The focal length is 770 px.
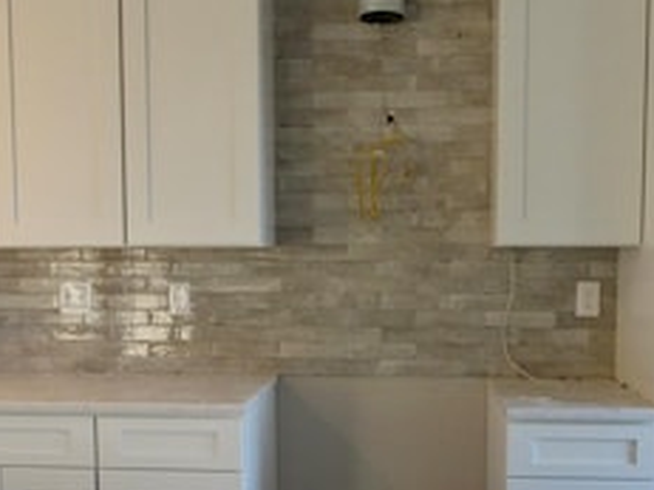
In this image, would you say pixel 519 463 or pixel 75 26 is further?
pixel 75 26

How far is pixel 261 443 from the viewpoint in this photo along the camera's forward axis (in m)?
2.47

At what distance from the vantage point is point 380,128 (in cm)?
272

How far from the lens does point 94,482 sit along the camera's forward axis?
7.39 feet

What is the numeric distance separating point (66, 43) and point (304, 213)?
0.93m

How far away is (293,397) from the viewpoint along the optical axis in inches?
107

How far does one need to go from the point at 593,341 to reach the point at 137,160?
1.65 meters

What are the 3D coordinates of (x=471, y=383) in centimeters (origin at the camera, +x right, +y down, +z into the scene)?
(51, 49, 266)

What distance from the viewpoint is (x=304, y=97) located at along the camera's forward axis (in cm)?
275

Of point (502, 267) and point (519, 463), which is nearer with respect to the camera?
point (519, 463)

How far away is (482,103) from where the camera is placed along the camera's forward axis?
2.69 meters

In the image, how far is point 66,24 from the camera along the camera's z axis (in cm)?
254

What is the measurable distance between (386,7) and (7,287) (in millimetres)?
1653

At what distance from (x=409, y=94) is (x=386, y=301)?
28.1 inches

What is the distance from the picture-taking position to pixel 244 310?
2.76m

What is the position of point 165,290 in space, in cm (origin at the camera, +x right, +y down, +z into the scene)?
(-57, 17, 279)

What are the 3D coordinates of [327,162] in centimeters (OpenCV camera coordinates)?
(0, -27, 273)

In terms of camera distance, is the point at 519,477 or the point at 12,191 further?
the point at 12,191

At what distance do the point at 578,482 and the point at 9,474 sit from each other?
167 cm

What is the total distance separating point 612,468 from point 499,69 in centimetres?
122

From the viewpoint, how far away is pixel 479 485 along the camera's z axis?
2648 mm
